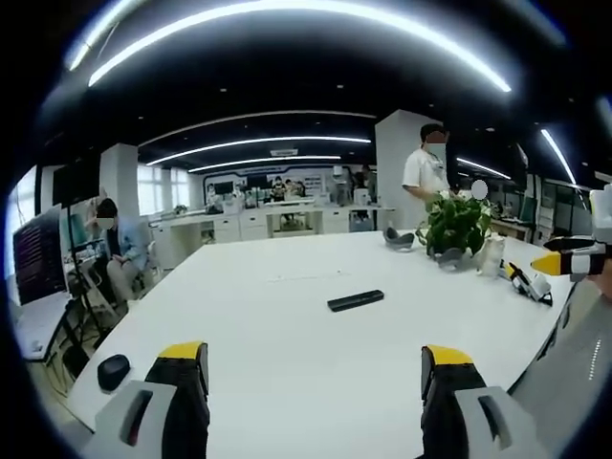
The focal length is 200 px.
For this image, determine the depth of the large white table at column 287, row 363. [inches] Roughly 12 in from the viewpoint.
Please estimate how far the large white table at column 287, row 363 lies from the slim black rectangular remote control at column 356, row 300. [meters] Approximately 0.24 m.
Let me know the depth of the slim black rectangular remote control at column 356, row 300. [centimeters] The camera is 48 cm from the slim black rectangular remote control at column 356, row 300.
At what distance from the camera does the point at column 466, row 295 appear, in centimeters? The depth is 45 cm.
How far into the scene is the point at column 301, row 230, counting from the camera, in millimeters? It's about 3780 mm away.
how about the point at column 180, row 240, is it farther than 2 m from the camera yes
